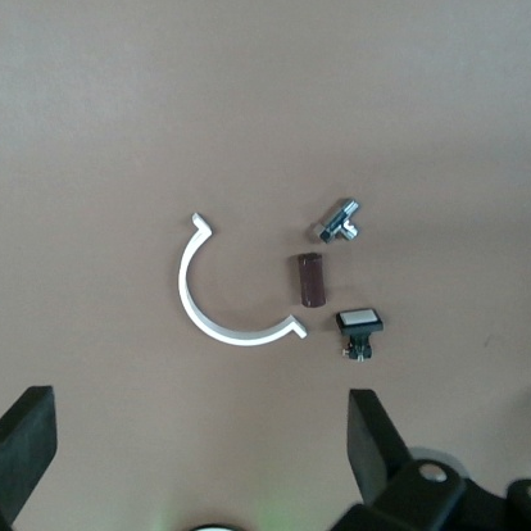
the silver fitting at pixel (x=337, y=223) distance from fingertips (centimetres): 44.3
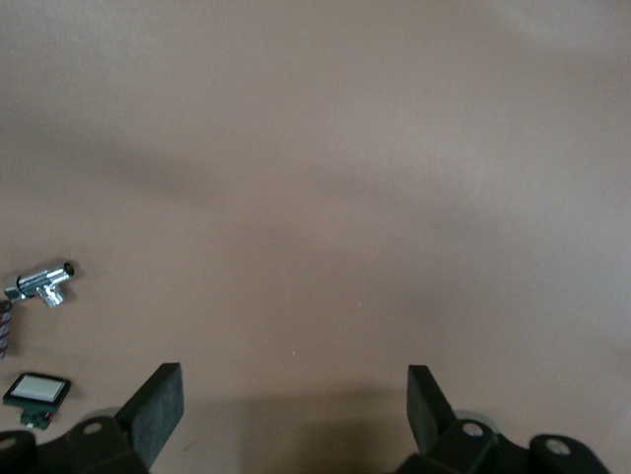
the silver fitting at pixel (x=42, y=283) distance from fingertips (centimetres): 32.4
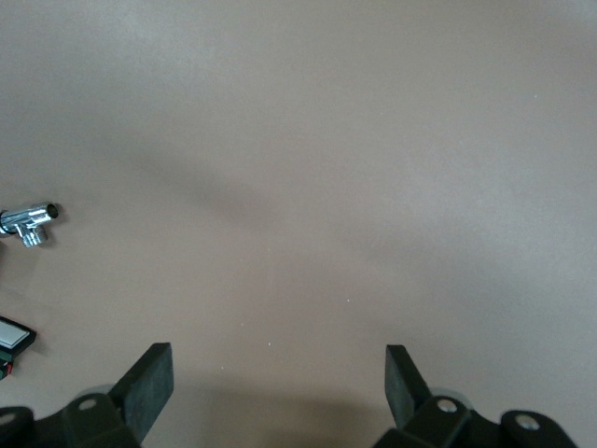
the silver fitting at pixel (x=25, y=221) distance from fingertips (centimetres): 31.0
